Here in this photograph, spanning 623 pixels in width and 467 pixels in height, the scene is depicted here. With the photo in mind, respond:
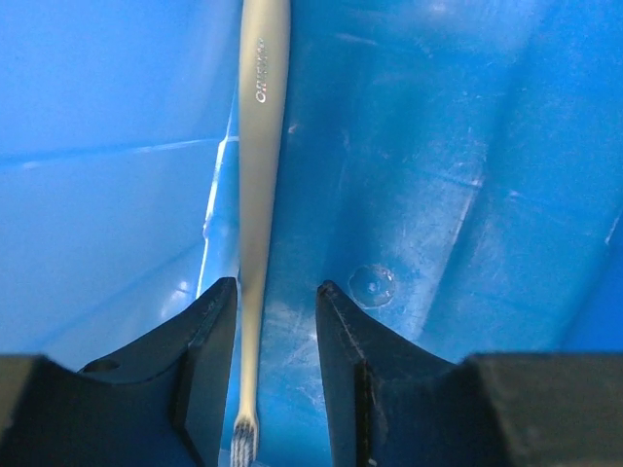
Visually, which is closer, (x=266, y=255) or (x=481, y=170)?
(x=481, y=170)

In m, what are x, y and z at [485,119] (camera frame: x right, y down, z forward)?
(0.051, -0.034, 0.129)

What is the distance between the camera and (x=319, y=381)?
16.2 centimetres

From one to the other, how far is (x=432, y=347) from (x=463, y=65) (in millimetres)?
92

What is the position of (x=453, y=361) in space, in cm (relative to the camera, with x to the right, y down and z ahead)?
(4.9, 4.5, 15.0)

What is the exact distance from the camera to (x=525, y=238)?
0.445 feet

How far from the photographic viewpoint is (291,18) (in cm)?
13.1

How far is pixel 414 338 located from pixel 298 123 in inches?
3.33

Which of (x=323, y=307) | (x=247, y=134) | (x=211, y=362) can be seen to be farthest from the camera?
(x=247, y=134)

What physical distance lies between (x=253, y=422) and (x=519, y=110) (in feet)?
0.489

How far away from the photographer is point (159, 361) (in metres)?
0.075

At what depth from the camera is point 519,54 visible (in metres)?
0.123

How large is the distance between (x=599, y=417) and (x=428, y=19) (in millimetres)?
120

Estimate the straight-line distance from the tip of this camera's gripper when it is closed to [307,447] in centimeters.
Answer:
7.2

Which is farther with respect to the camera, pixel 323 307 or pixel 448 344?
pixel 448 344

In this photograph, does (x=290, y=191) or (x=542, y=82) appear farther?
(x=290, y=191)

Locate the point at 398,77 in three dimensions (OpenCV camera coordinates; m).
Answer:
(0.026, -0.047, 0.130)

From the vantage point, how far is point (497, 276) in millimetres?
140

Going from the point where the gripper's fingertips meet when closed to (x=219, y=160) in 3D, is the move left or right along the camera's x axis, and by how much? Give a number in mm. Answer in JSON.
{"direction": "left", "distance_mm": 20}

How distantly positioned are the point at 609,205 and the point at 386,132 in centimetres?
6.9

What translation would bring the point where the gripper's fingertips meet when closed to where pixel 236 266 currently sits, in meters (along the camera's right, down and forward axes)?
(-0.015, -0.007, 0.011)

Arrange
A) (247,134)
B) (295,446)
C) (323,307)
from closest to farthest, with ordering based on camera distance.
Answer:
(323,307) → (247,134) → (295,446)

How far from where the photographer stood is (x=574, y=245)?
0.134 m

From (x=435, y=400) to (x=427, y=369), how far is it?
0.031 metres

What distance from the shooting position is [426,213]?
5.44 inches

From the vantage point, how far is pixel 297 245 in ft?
0.493

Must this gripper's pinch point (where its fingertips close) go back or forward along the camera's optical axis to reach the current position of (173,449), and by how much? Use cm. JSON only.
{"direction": "back", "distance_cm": 8.4}
